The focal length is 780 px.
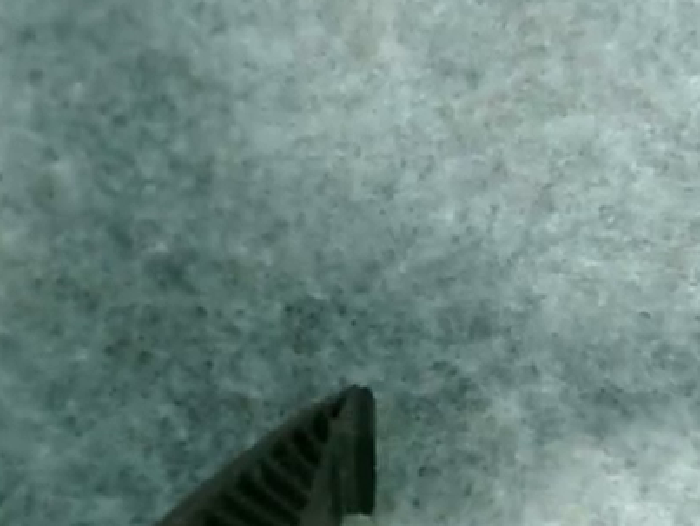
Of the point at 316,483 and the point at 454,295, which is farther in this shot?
the point at 454,295

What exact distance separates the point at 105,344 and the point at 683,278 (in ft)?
0.318

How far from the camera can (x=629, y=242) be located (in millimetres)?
131

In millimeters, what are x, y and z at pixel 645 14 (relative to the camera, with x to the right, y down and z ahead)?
(53, -45, 136)

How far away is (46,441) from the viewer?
0.429 ft

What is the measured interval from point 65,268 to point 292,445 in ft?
0.175

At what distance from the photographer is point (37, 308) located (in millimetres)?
133

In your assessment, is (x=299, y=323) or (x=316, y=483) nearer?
(x=316, y=483)

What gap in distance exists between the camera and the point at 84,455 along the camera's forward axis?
130mm

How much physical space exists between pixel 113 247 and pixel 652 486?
97mm

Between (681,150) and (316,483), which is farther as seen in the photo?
(681,150)

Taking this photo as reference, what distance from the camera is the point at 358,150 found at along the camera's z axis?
13.2cm

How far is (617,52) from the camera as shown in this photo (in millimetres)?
135

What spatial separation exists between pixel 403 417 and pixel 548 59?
0.219 ft

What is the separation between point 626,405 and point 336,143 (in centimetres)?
6.6

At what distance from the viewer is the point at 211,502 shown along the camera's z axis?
0.092 m

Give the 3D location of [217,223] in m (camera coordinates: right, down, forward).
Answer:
(-0.021, -0.007, 0.132)

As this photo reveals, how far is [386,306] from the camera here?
0.130 metres

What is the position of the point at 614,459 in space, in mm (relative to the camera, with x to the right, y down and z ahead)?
(44, 33, 127)

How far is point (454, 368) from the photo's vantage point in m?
0.129

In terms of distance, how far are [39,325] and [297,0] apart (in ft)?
0.224
